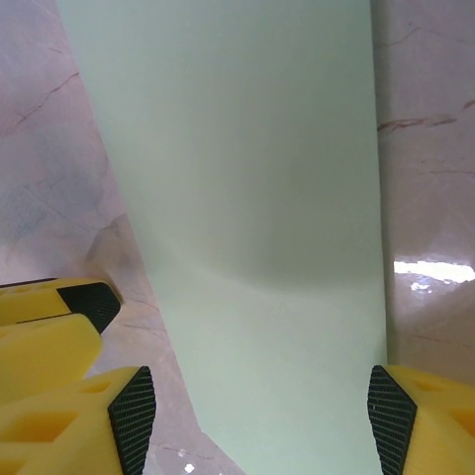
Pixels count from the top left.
For the TCP to aim directly at the paper seen at [249, 199], the required in-plane correction is 0.3 cm to the left and 3.7 cm up.
The gripper's remaining advance to be level with the paper seen at [249, 199] is 2.8 cm.
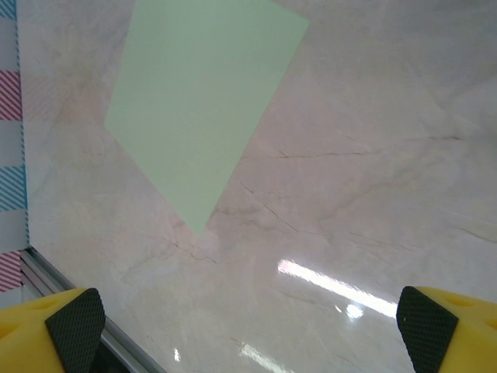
For the TCP to aim directly at the sheet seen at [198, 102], the required in-plane correction is 4.1 cm to the left and 2.4 cm up.
The gripper's remaining advance to be level with the sheet is 19.2 cm.
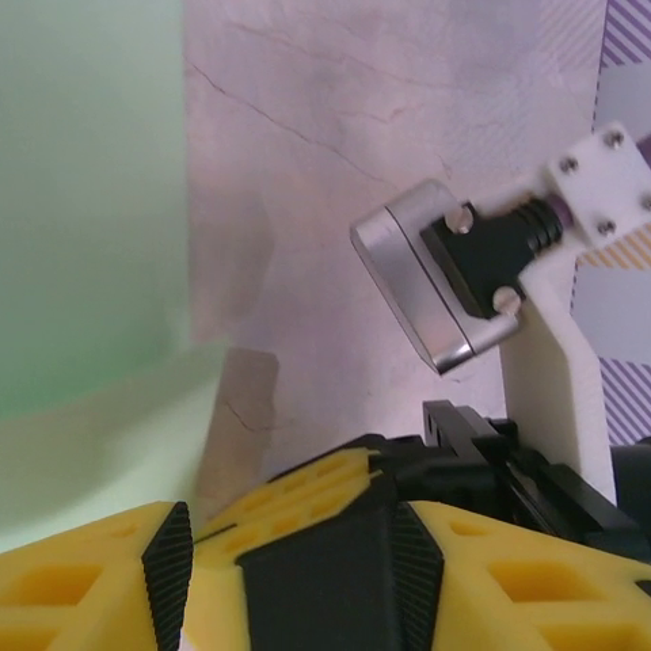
For the TCP to aim directly at the paper seen at [11, 204], the required in-plane correction is 5.3 cm to the left and 4.9 cm up.
The gripper's remaining advance to be level with the paper seen at [11, 204] is 3.2 cm.
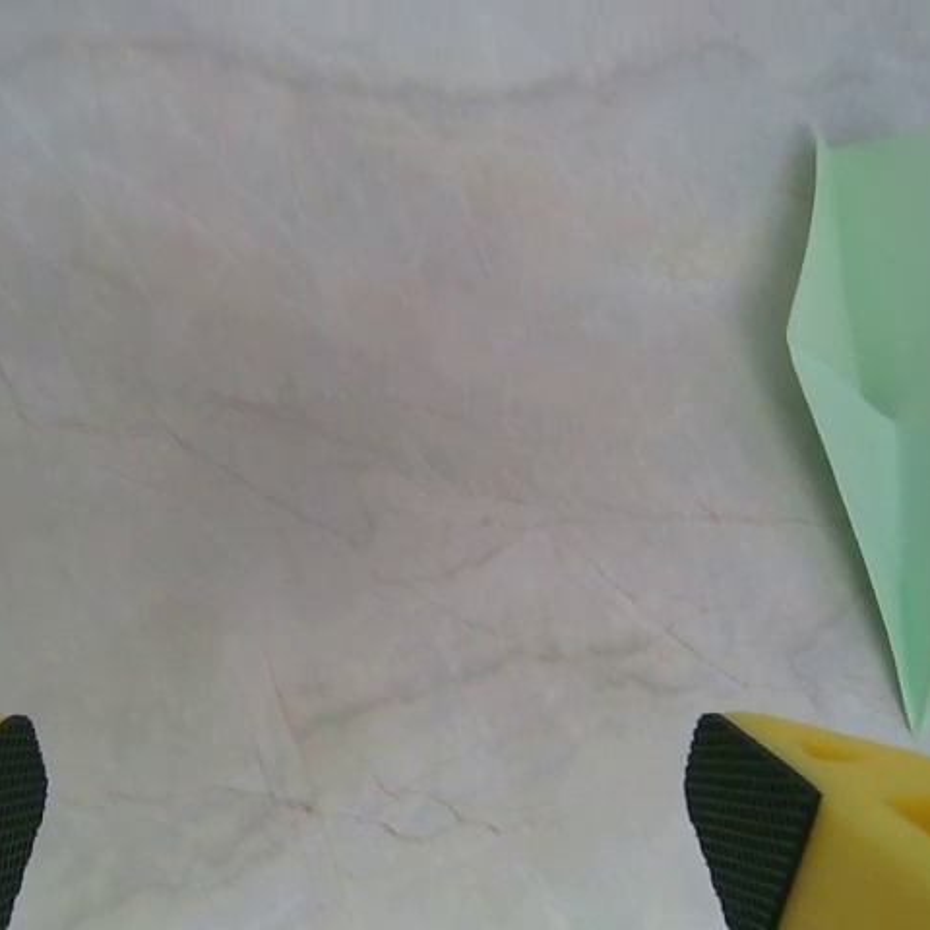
The gripper's remaining advance to be level with the paper plane is 17.1 cm.
